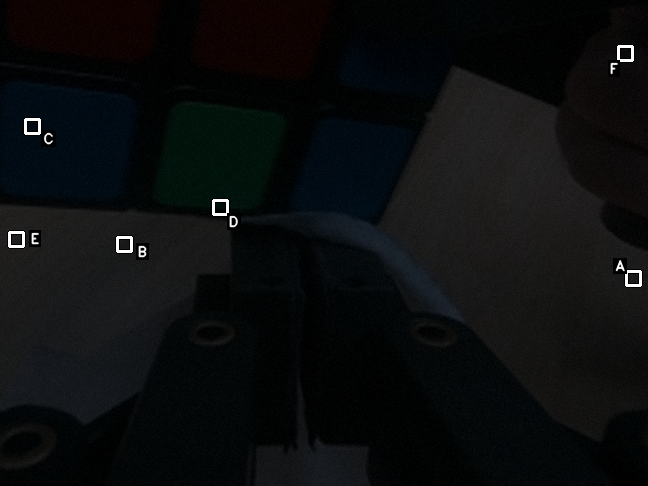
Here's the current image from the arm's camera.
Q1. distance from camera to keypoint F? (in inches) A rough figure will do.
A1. 5 in

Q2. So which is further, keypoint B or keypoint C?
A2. Keypoint B

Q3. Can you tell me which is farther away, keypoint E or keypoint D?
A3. Keypoint E

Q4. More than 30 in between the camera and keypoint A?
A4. No

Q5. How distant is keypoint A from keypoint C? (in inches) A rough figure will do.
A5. 12 in

